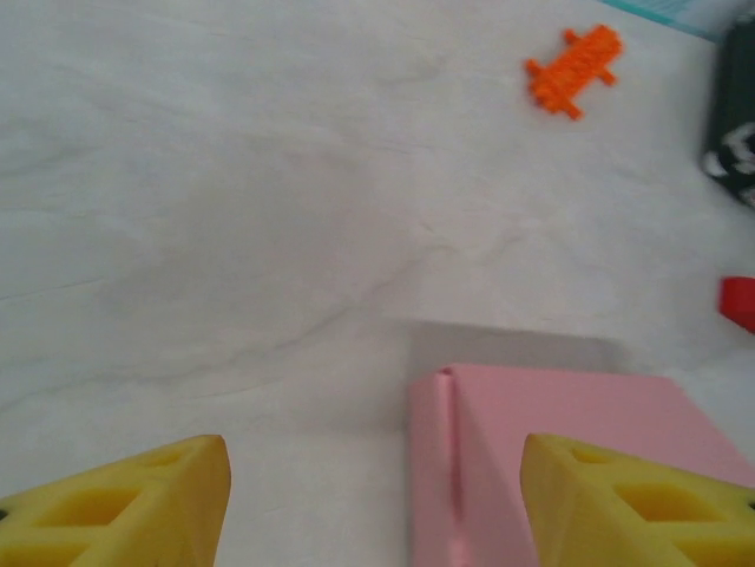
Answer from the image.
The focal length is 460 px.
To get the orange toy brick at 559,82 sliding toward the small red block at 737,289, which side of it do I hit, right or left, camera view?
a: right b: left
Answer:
b
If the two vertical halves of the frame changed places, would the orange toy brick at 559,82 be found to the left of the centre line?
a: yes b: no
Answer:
a
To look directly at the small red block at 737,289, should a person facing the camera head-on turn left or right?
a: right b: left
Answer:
b
